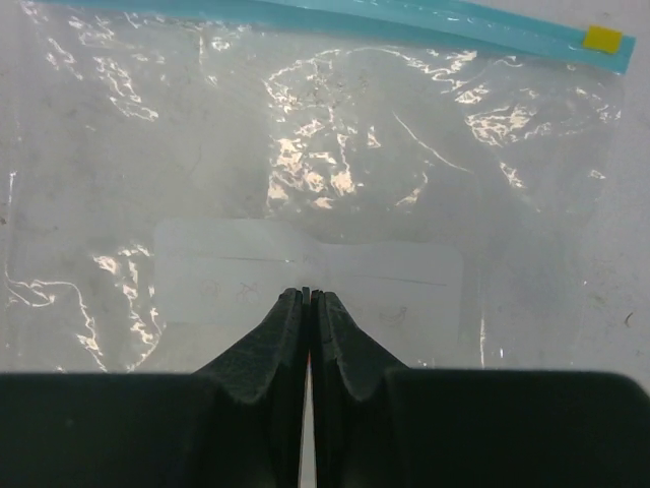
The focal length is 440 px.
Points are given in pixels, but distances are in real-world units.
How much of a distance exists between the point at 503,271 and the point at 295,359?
0.534 ft

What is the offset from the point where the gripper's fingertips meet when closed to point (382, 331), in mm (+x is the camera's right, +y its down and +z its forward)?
(35, 28, 81)

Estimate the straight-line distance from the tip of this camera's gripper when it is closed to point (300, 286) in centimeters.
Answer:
7.8

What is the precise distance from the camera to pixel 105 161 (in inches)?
8.49

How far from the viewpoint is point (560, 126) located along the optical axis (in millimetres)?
207

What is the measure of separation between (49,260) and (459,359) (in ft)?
0.724

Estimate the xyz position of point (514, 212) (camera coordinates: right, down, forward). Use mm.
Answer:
(92, -15, 216)

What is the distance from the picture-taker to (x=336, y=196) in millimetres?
216

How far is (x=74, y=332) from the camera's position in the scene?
9.19 inches

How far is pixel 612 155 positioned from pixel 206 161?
0.195 m

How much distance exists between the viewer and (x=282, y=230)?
0.220 metres

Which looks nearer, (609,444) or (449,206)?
(609,444)

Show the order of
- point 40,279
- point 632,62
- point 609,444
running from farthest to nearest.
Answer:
point 40,279 > point 632,62 > point 609,444

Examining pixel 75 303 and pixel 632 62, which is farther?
pixel 75 303

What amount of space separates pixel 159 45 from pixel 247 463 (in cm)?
20.9

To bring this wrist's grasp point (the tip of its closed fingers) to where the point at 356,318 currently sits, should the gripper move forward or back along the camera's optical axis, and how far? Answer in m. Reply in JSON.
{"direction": "forward", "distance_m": 0.080}

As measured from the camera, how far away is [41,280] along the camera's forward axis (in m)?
0.228

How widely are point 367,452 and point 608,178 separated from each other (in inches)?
8.90

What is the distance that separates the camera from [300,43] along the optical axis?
20.3cm

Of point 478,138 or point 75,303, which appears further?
point 75,303

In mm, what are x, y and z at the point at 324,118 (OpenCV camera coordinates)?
(0, -59, 209)

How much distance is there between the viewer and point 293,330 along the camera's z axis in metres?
0.102

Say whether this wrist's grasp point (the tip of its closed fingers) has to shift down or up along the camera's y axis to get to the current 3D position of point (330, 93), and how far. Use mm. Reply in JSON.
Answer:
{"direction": "up", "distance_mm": 89}

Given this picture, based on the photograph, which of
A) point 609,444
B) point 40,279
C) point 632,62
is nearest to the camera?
point 609,444

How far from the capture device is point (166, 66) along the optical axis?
206mm

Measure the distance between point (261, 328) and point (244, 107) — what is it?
5.42 inches

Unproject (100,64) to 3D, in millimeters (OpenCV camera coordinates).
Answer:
(-107, -86, 207)
